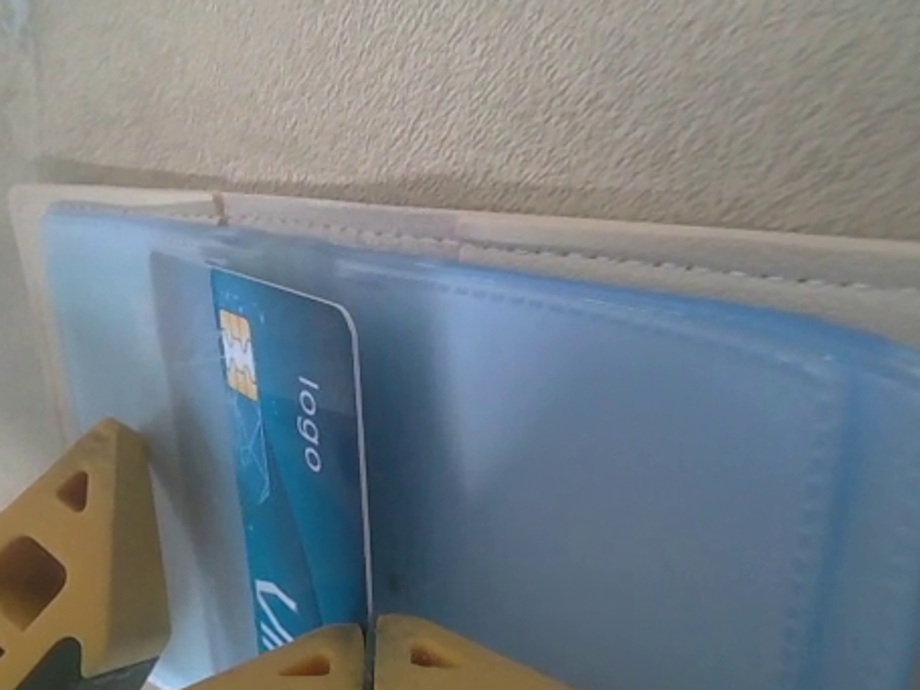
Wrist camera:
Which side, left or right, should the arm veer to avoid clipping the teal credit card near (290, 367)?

right

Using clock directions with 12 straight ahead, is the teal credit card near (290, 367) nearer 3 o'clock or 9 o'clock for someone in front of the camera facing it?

3 o'clock

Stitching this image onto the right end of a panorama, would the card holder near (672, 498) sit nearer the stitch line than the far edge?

no

